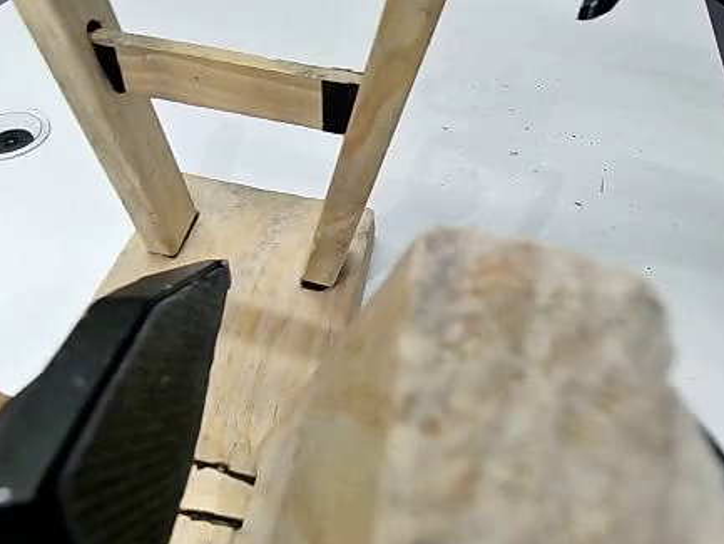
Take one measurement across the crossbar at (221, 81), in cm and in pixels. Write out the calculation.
True span ≈ 2.4 cm
Endpoints: (217, 110), (227, 51)
Span in pixels = √((227 - 217)² + (110 - 51)²) = 60 px
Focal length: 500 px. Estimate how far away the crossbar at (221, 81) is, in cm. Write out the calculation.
Depth = focal length × true span / span in pixels = 500 × 2.4 / 60 = 20.0 cm
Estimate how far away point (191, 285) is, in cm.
8.4
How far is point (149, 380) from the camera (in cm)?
6.9
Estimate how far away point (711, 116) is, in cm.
47.7
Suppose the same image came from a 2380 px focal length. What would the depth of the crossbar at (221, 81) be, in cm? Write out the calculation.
Depth = focal length × true span / span in pixels = 2380 × 2.4 / 60 = 95.2 cm
